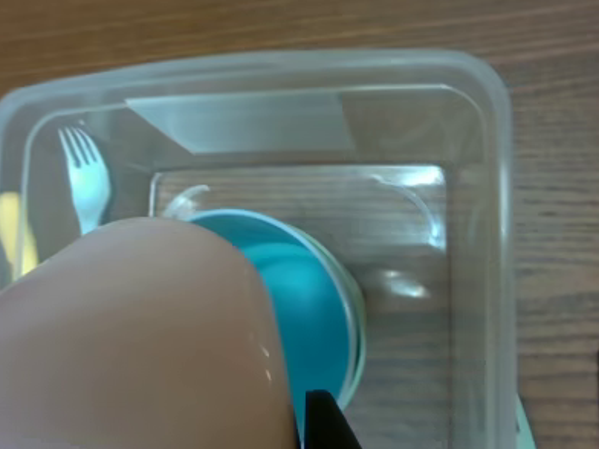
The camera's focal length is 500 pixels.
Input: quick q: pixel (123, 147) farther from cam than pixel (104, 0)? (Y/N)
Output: N
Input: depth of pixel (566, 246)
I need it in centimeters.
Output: around 22.1 cm
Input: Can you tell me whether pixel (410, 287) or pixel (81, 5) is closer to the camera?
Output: pixel (410, 287)
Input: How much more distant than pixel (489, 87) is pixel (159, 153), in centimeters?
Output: around 10.9 cm
